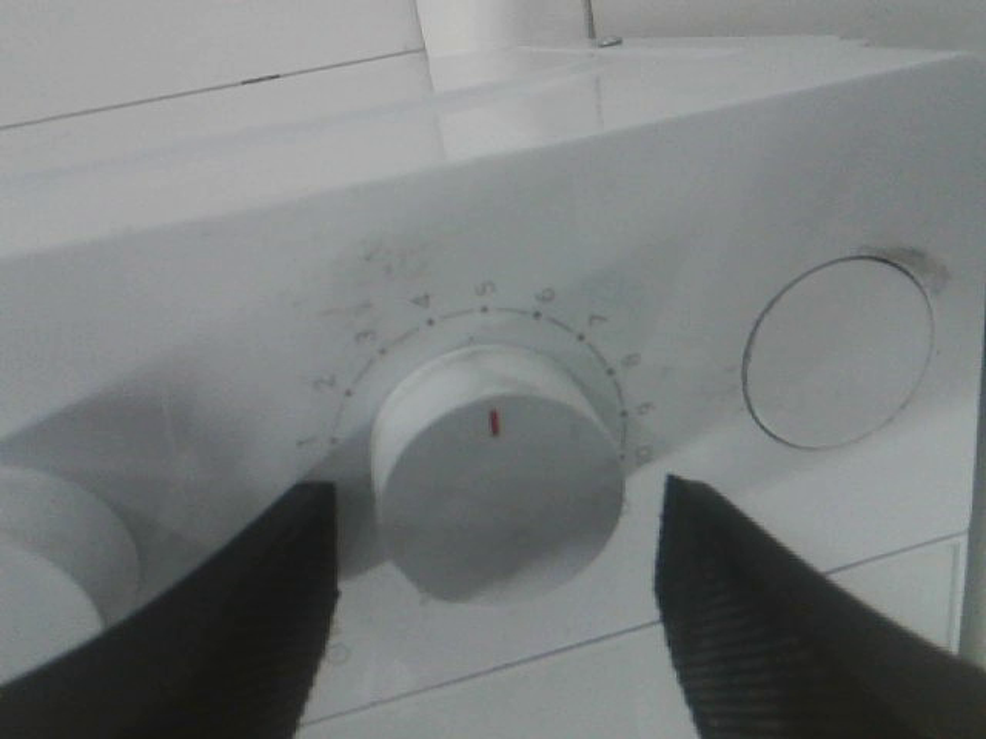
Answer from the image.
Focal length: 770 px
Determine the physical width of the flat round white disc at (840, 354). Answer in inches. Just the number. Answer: 1.4
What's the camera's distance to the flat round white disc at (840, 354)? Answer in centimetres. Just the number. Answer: 13.4
